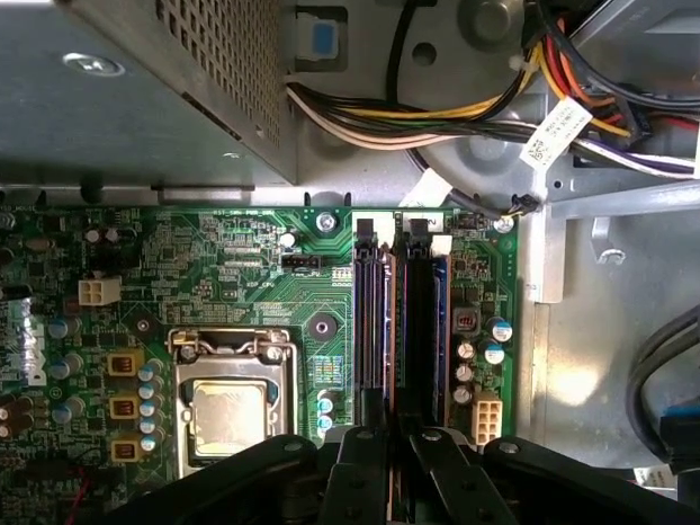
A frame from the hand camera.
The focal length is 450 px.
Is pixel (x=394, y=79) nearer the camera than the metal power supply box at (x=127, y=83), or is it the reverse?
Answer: It's the metal power supply box at (x=127, y=83).
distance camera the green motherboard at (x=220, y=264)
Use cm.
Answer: I'd say 18.4 cm.
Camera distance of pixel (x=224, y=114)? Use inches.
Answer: Depth: 3.4 in.
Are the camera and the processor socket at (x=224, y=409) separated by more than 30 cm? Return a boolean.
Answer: False
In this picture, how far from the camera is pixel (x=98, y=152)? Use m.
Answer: Estimated at 0.114 m.
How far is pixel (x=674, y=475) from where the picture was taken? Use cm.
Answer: I'd estimate 17.1 cm.
